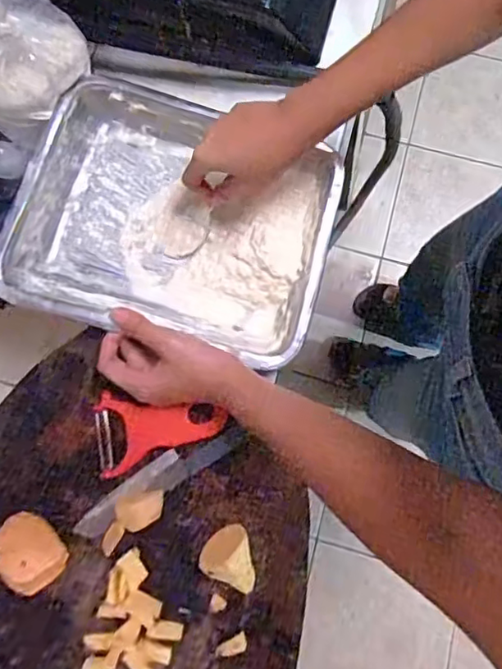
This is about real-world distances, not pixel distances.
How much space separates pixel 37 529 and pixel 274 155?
353 mm

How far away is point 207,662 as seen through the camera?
1.766 feet

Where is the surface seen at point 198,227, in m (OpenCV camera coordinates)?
(-0.049, -0.109, 0.544)

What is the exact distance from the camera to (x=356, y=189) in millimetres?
1313

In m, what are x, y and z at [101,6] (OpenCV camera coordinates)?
(-0.154, -0.334, 0.526)

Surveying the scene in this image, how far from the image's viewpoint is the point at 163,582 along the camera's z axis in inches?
21.55

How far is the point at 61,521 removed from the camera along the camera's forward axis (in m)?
0.555

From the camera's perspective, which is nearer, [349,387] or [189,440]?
[189,440]

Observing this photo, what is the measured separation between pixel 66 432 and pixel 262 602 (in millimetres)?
212

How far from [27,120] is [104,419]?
276 millimetres

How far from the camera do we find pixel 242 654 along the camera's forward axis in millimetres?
530

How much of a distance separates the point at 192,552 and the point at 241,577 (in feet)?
0.150

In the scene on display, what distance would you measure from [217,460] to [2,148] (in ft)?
1.090

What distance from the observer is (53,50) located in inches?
18.63

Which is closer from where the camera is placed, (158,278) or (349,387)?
(158,278)

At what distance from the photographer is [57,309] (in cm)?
52.3

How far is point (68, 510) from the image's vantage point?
556 millimetres

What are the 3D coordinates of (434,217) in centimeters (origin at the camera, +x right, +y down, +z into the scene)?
(44.9, -29.2, 132.4)

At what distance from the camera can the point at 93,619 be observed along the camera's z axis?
55.4 centimetres

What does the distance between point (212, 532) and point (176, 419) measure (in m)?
0.091

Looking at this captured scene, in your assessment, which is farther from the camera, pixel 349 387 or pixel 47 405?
pixel 349 387
